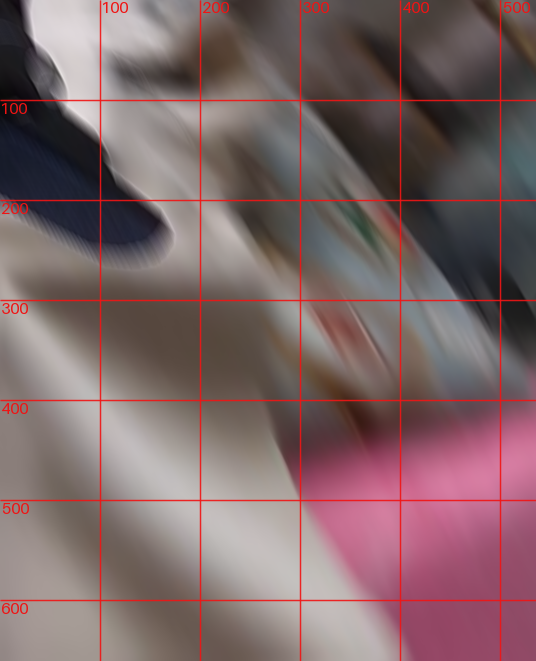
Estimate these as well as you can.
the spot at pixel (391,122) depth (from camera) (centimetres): 182
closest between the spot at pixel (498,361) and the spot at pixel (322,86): spot at pixel (498,361)
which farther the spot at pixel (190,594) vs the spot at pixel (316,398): spot at pixel (316,398)
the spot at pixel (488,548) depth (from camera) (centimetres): 28
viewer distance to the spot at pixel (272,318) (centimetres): 29
